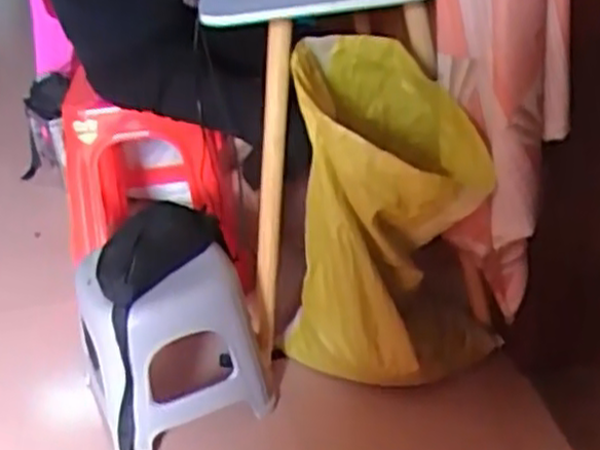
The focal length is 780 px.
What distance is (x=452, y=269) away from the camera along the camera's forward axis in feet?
4.835

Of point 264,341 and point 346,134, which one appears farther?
point 264,341

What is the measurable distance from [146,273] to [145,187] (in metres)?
0.676

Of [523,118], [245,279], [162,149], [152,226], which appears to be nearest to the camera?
[523,118]

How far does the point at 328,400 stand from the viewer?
1.509 m

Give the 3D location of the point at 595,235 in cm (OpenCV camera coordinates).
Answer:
(53.1, 1.9, 143.6)

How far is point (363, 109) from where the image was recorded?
4.453 feet

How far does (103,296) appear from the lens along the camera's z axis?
1.276m

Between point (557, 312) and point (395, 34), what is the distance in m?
0.615

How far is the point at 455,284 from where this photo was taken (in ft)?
4.923

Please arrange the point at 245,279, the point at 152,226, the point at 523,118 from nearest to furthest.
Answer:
the point at 523,118, the point at 152,226, the point at 245,279

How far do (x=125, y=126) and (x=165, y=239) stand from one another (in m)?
0.312

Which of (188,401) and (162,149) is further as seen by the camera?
(162,149)

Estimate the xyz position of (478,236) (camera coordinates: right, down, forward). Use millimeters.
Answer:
(312, 21, 1386)

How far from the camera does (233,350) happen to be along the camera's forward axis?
1354 millimetres

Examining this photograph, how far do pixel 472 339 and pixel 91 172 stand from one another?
85.8 centimetres

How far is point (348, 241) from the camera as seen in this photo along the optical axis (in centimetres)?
127.9

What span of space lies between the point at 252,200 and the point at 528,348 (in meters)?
0.623

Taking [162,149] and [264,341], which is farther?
[162,149]

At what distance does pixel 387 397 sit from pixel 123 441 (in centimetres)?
50.3

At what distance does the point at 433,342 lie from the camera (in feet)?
5.218

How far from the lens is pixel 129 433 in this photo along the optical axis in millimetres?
1332

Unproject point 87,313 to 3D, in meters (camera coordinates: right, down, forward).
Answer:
(-0.361, 0.151, 1.316)
